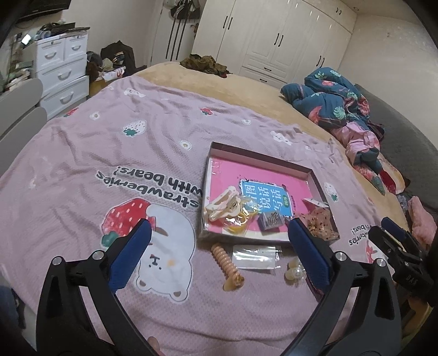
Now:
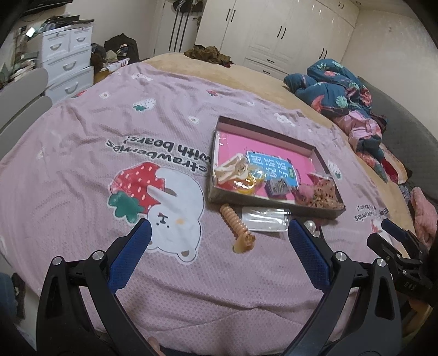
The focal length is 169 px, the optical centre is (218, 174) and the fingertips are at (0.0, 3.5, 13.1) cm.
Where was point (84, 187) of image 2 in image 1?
[77, 224]
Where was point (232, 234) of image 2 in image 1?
[222, 274]
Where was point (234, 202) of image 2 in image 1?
[226, 241]
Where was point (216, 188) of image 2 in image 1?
[206, 230]
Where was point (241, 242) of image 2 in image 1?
[231, 282]
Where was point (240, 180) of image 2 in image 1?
[232, 217]
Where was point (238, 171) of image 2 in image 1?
[229, 208]
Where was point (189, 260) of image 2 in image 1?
[180, 300]
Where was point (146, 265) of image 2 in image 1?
[141, 305]
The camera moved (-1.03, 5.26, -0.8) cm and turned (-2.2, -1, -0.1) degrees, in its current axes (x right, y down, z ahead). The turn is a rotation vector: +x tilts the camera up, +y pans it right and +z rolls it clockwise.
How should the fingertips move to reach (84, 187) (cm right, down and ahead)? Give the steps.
Same point in image 1: (77, 224)
Lens distortion: too large to triangulate
Depth by eye ≈ 20.4 cm
Right of the camera ≈ -21.3 cm
Down from the camera ≈ 2.0 cm
Offset = (right, down, depth) − fingertips = (-21.3, 2.0, 20.4) − (0.0, 3.5, 13.1) = (-21.3, -1.5, 7.3) cm
Between the fingers? no
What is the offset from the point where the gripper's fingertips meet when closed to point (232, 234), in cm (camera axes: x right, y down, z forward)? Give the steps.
Same point in image 1: (222, 274)
Lens distortion: too large to triangulate
Depth by eye ≈ 23.3 cm
Right of the camera ≈ 1.9 cm
Down from the camera ≈ 8.7 cm
Offset = (right, down, depth) − fingertips = (1.9, 8.7, 23.3) − (0.0, 3.5, 13.1) = (1.9, 5.2, 10.2) cm
Between the fingers? no
